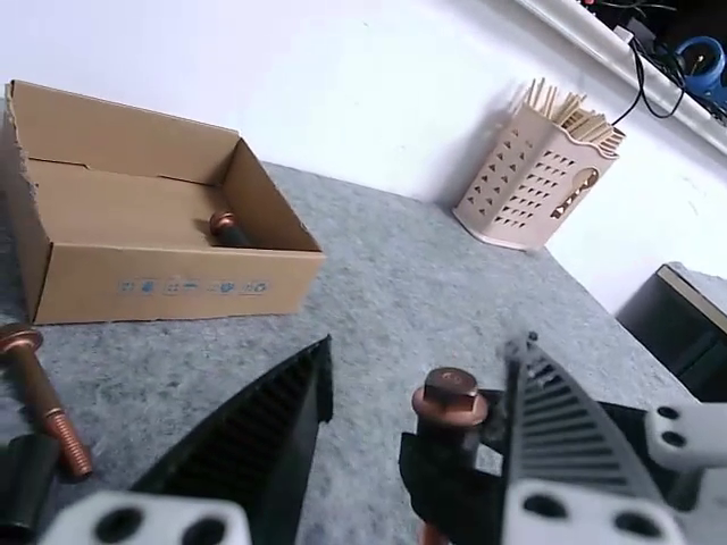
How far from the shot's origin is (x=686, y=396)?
0.571m

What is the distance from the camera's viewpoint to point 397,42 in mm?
503

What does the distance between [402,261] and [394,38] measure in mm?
218

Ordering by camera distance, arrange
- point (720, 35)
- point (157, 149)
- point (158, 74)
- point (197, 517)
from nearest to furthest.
point (197, 517)
point (157, 149)
point (158, 74)
point (720, 35)

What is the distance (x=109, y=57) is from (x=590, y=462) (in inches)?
17.00

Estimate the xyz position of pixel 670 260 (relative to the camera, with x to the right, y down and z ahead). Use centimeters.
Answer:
(68.6, -2.6, 115.3)

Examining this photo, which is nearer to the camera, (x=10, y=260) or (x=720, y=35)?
(x=10, y=260)

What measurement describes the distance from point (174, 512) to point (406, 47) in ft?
1.688

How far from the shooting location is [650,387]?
0.541 metres

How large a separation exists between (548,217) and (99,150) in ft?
1.857

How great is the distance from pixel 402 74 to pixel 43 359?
1.408 feet

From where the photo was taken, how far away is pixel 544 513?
7.7 centimetres

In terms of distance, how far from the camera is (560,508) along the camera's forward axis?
0.077 meters

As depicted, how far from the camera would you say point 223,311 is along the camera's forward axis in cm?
30.1

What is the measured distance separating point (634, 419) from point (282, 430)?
106 millimetres

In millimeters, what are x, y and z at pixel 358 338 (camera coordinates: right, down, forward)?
(-4, 46, 351)

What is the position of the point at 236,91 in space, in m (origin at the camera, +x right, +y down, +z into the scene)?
(-0.114, -0.161, 0.458)

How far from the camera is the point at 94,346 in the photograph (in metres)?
0.246

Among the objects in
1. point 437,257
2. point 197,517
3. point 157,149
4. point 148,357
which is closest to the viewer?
point 197,517

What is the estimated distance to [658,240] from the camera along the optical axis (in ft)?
3.455

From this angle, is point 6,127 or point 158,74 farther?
point 158,74

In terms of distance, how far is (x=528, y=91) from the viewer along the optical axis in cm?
63.3

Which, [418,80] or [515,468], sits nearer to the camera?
[515,468]
